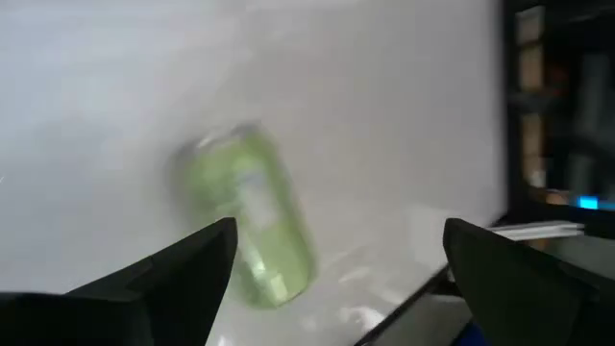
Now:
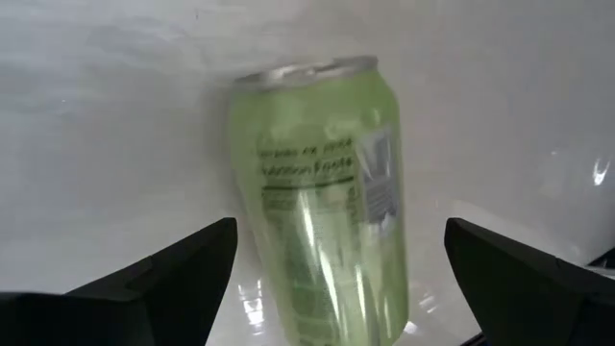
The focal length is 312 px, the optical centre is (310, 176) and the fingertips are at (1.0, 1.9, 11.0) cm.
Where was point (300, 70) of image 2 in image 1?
[216, 138]
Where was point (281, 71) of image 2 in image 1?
[206, 140]
